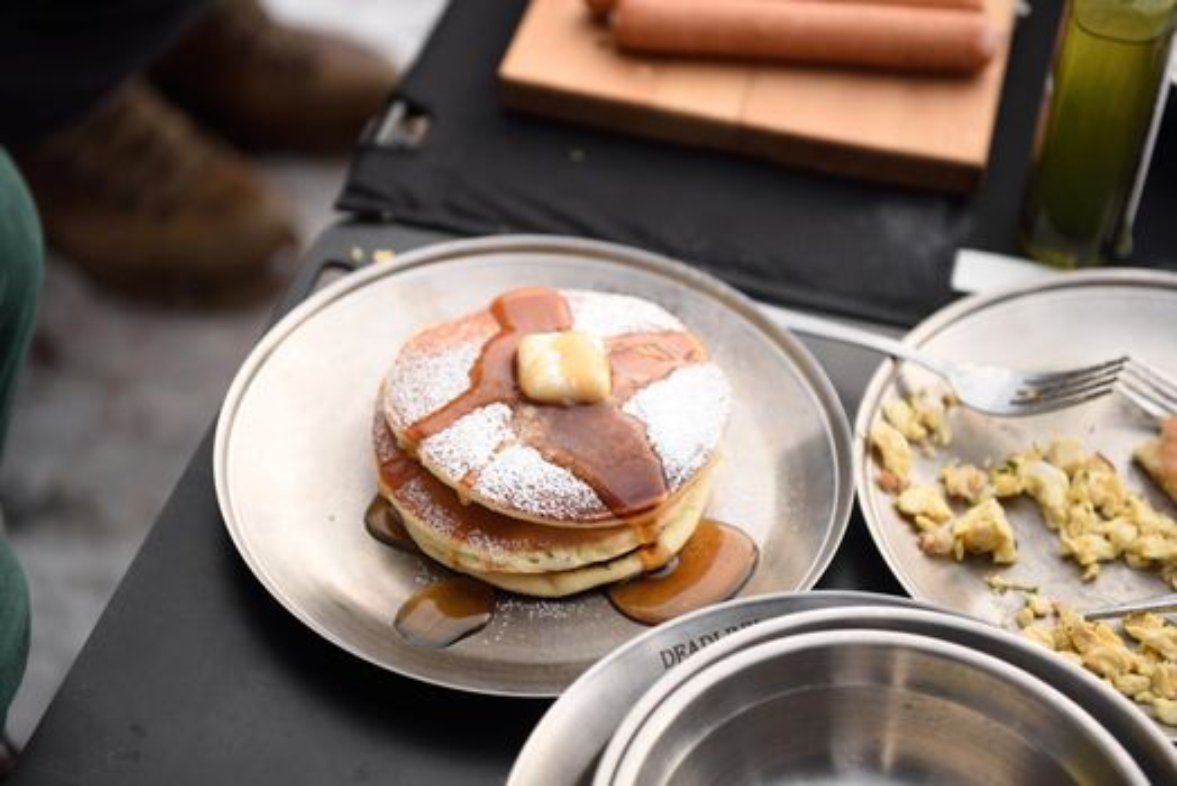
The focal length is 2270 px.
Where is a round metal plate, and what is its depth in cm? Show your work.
Location: (335, 479)
Edge pixels: (219, 474), (847, 430)
Span in the image = √((847 − 219)² + (474 − 430)²) = 630 px
True span ≈ 23.5 cm
Depth = focal length × true span / span in the image = 2270 × 23.5 / 630 = 84.7 cm
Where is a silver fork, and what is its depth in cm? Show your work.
Location: (975, 378)
Edge pixels: (773, 315), (1110, 391)
Span in the image = √((1110 − 773)² + (391 − 315)²) = 345 px
True span ≈ 13.2 cm
Depth = focal length × true span / span in the image = 2270 × 13.2 / 345 = 86.9 cm
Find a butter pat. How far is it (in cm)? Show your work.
Location: (562, 369)
Edge pixels: (515, 358), (609, 378)
Span in the image = √((609 − 515)² + (378 − 358)²) = 96 px
True span ≈ 3.4 cm
Depth = focal length × true span / span in the image = 2270 × 3.4 / 96 = 80.4 cm
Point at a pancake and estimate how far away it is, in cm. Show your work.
Location: (560, 443)
Edge pixels: (380, 403), (726, 416)
Span in the image = √((726 − 380)² + (416 − 403)²) = 346 px
True span ≈ 12.3 cm
Depth = focal length × true span / span in the image = 2270 × 12.3 / 346 = 80.7 cm
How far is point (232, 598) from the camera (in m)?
0.813
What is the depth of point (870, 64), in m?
1.011
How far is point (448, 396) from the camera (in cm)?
81.3
